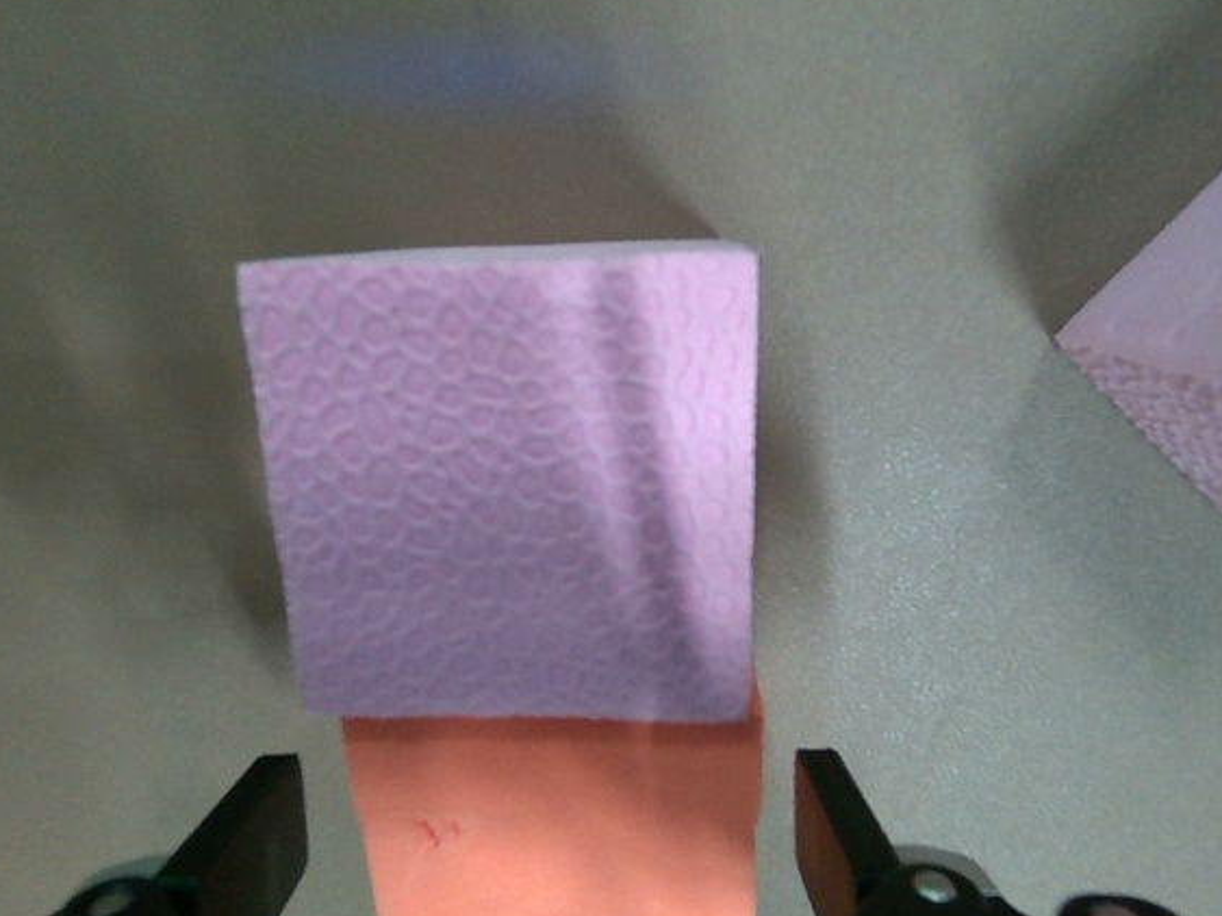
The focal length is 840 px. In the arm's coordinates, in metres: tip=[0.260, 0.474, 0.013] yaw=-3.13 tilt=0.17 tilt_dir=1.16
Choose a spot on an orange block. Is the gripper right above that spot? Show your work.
Orange block: pixel (541, 845)
Where the gripper would land: (551, 762)
Error right in the picture ≈ 0.003 m
Error up in the picture ≈ 0.008 m, after correcting for the viewing angle (in raw pixels, the point is below the landing spot)
Picture right, in the arm's axes = (cos(yaw), sin(yaw)) = (cos(-3.13), sin(-3.13)) = (-1.000, -0.012)
Picture up, in the arm's axes = (-sin(yaw), cos(yaw)) = (0.012, -1.000)
Move = error right × picture right + error up × picture up = 0.003 × (-1.000, -0.012) + 0.008 × (0.012, -1.000) = (-0.003, -0.008) m
Goal = tip + move = (0.260, 0.474) + (-0.003, -0.008) = (0.257, 0.466) m
Length of the move = √((-0.003)² + (-0.008)²) = 0.009 m
Lined up (within 0.02 m)? 0.009 < 0.02, so yes
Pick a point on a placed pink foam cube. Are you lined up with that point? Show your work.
Placed pink foam cube: pixel (506, 433)
Where the gripper would land: (551, 762)
Error right in the picture ≈ 0.002 m
Error up in the picture ≈ 0.076 m
Picture right, in the arm's axes = (cos(yaw), sin(yaw)) = (cos(-3.13), sin(-3.13)) = (-1.000, -0.012)
Picture up, in the arm's axes = (-sin(yaw), cos(yaw)) = (0.012, -1.000)
Move = error right × picture right + error up × picture up = 0.002 × (-1.000, -0.012) + 0.076 × (0.012, -1.000) = (-0.001, -0.076) m
Goal = tip + move = (0.260, 0.474) + (-0.001, -0.076) = (0.259, 0.398) m
Length of the move = √((-0.001)² + (-0.076)²) = 0.076 m
Lined up (within 0.02 m)? 0.076 ≥ 0.02, so no
